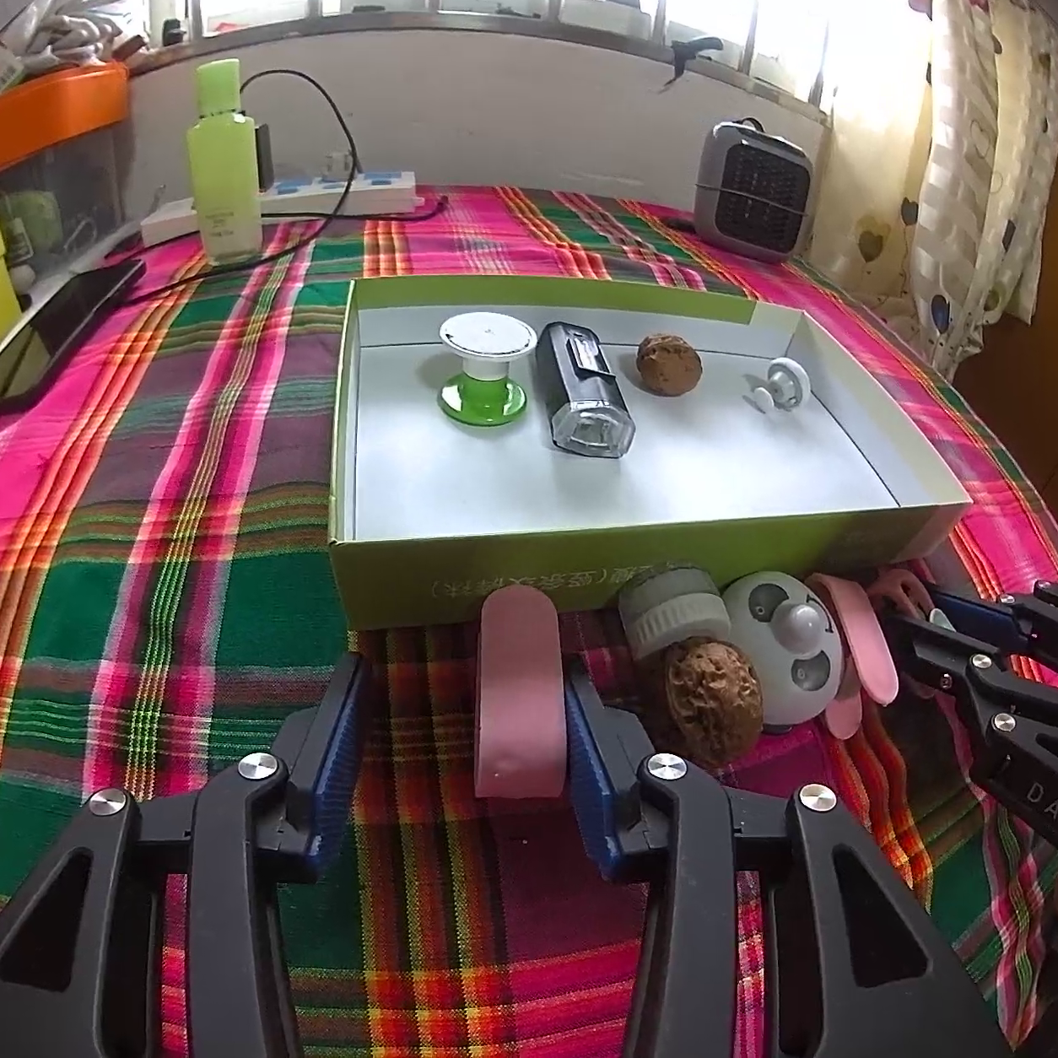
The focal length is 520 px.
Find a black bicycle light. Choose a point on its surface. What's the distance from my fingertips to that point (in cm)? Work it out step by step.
Where the fingertips would meet: pixel (459, 670), depth ≈ 13.1 cm
Black bicycle light: pixel (575, 381), depth ≈ 17.9 cm
Ahead = object depth - fingertip depth = 17.9 - 13.1 = 4.8 cm
Right of the fingertips ≈ 4.2 cm
Down from the fingertips ≈ -9.0 cm
Straight-line distance = sqrt(ahead^2 + right^2 + down^2) = sqrt(4.8^2 + 4.2^2 + (-9.0)^2) = 11.0 cm
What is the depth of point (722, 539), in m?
0.121
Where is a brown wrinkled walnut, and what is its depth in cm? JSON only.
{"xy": [669, 366], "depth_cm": 19.8}
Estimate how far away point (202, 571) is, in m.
0.146
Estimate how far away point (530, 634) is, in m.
0.113
